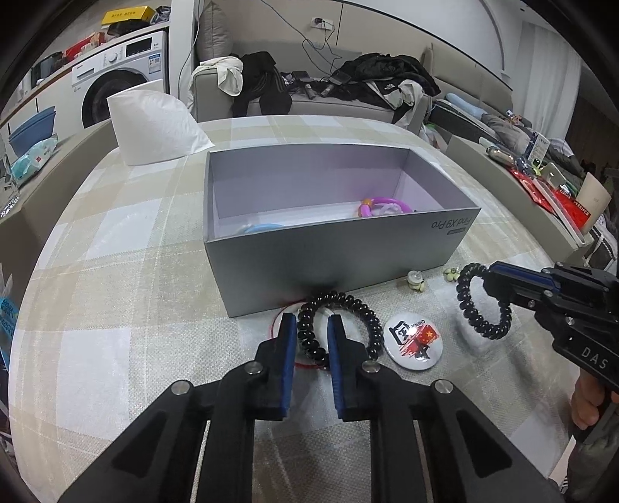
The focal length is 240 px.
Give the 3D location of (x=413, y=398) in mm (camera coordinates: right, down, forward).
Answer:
(34, 44, 63)

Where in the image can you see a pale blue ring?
(263,228)

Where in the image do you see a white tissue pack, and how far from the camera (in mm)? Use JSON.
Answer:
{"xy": [154, 124], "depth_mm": 231}

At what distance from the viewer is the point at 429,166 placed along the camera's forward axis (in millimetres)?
180

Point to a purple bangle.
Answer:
(383, 205)

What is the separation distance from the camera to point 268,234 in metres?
0.097

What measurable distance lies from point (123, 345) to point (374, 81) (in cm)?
159.3

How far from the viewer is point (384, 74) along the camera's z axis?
3.390ft

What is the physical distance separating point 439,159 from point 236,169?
1.298 ft

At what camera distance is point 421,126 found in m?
1.224

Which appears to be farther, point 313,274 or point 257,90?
point 257,90

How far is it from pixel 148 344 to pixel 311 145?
180 mm

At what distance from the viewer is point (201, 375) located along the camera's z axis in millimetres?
110

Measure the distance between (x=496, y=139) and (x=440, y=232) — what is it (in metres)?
1.864

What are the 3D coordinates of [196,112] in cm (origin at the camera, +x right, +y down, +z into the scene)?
(-52.9, -71.5, 86.2)

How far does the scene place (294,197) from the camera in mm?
201

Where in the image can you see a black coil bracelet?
[342,303]

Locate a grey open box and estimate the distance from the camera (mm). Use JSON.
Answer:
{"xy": [332, 267], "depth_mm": 131}

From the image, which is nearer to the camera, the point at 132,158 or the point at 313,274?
the point at 313,274

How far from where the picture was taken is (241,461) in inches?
1.57

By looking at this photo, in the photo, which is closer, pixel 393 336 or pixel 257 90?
pixel 393 336

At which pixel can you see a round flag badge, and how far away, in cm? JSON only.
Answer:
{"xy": [414, 340], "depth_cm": 13.1}

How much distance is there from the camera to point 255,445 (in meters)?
0.090
